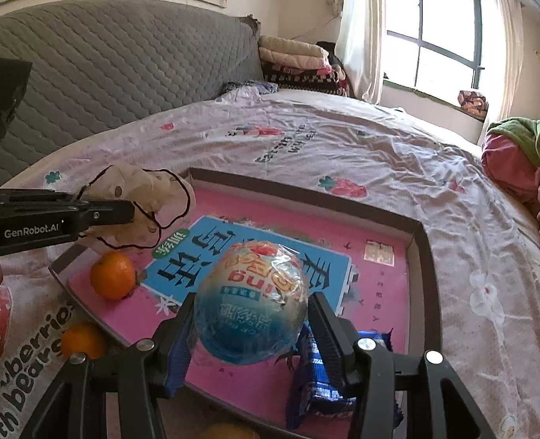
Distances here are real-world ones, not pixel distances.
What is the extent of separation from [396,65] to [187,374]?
353.2cm

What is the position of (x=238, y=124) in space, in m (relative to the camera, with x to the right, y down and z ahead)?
(-0.075, -0.235, 0.564)

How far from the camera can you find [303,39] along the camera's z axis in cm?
206.6

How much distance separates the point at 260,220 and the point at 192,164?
185mm

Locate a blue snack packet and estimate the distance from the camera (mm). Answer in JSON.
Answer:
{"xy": [318, 393], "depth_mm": 93}

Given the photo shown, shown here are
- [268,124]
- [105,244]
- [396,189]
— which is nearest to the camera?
[105,244]

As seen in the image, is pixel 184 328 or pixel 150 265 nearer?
pixel 184 328

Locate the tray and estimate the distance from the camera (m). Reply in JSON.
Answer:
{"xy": [426, 275], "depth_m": 0.176}

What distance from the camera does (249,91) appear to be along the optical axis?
903 mm

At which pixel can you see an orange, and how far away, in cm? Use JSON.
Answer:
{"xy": [114, 275], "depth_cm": 15.4}

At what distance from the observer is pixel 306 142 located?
1.602 feet

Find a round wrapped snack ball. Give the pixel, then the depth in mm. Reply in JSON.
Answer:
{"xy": [255, 299], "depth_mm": 91}

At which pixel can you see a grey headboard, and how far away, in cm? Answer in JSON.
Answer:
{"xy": [102, 78], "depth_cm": 55.5}

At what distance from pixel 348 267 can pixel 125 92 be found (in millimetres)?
893

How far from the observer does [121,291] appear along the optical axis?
15.7 centimetres

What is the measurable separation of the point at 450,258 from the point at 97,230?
36.0 centimetres

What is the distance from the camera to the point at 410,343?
0.465ft

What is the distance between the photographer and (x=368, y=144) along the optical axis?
0.522 m

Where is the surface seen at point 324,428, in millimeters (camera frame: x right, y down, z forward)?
(33, 117, 96)

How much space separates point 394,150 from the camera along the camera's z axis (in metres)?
0.497

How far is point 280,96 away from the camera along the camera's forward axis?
1.145m

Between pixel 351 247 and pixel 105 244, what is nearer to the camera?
pixel 105 244
